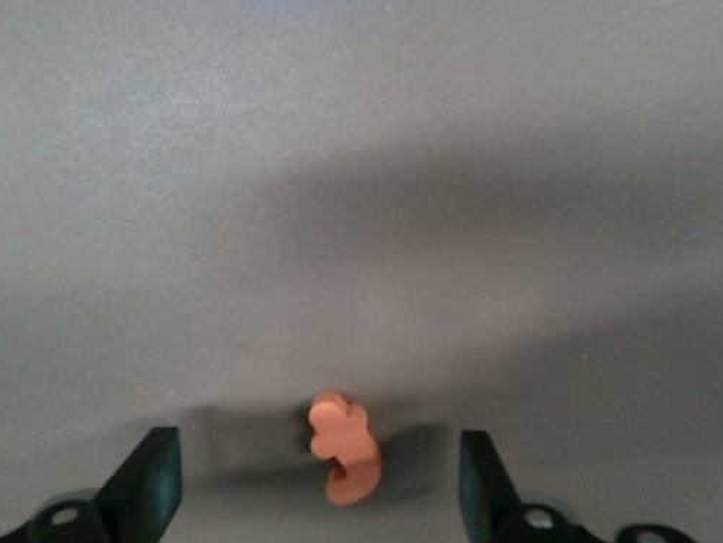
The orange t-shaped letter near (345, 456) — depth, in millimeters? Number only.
159
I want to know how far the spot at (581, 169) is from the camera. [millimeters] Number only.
147
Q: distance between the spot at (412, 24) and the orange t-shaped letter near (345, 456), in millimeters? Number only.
117
